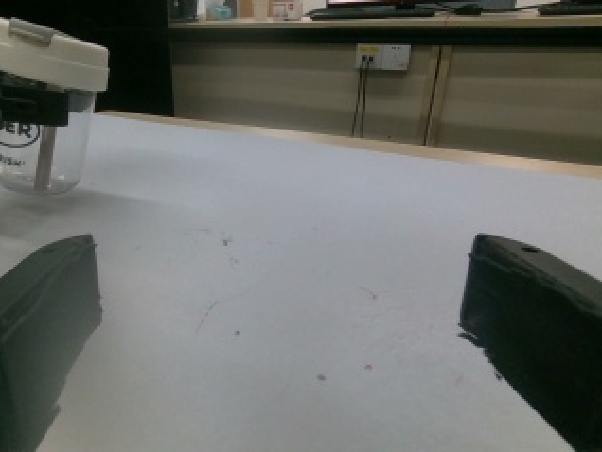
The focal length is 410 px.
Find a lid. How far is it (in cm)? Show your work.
Pixel: (27, 50)
Opposite edges: (38, 81), (52, 30)
Span in the image = sqrt((52 - 38)^2 + (81 - 30)^2) = 53 px
True span ≈ 3.5 cm
Depth = focal length * true span / span in the image = 410 * 3.5 / 53 = 27.1 cm
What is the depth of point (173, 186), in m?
0.366
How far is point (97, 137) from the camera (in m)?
0.510
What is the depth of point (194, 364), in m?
0.186
